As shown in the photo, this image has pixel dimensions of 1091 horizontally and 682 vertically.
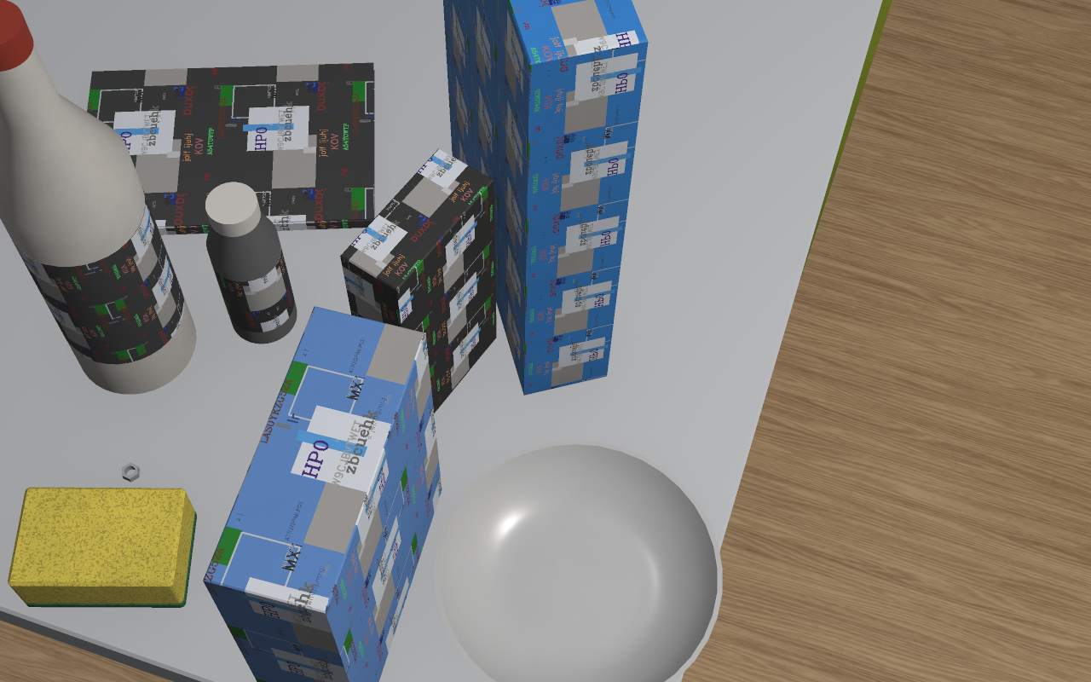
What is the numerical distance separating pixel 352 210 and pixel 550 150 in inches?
12.06

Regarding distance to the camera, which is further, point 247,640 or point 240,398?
point 240,398

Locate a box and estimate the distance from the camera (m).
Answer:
(551, 165), 0.705 m

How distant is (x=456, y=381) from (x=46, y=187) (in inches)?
11.29

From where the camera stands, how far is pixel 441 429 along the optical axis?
89.9 cm

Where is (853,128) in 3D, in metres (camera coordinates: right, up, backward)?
(0.423, 0.292, -1.955)

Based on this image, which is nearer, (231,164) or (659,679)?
(659,679)

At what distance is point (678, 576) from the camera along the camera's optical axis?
0.84 meters

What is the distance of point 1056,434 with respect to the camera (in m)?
1.73

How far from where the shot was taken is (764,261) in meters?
0.97

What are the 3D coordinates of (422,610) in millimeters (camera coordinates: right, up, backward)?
(-73, -159, -840)

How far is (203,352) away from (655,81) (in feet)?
1.25

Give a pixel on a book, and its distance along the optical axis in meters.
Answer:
(248,140), 0.997 meters

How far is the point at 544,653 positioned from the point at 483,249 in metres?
0.24

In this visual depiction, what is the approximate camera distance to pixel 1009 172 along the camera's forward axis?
192.3cm

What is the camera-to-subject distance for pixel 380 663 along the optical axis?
31.82 inches

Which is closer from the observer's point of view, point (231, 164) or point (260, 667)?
point (260, 667)

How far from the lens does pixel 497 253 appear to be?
0.89 meters

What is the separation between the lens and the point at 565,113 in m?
0.67
